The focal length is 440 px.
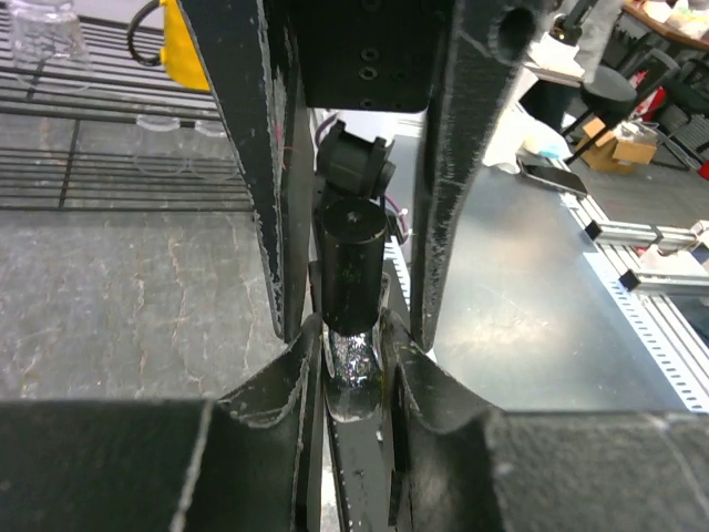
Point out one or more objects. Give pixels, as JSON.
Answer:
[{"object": "small glass bottle", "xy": [353, 384]}]

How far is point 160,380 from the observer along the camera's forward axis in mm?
388

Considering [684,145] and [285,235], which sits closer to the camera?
[285,235]

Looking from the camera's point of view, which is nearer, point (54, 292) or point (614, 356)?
point (54, 292)

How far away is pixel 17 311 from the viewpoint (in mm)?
391

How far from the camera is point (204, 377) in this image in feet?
1.32

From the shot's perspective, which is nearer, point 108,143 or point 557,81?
point 108,143

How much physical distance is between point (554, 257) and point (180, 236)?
54.7 centimetres

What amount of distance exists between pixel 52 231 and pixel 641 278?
2.620ft

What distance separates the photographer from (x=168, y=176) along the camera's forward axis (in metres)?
0.56

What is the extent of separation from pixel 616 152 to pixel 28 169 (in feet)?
10.18

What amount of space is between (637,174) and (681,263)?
2.58m

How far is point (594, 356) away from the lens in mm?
563

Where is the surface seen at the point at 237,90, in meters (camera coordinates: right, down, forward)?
(-0.026, -0.037, 0.091)

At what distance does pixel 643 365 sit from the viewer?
580mm

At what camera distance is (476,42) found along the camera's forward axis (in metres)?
0.08

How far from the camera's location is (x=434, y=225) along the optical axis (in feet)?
0.34

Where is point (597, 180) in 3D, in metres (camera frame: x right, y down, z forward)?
(1.464, -0.540, 2.666)
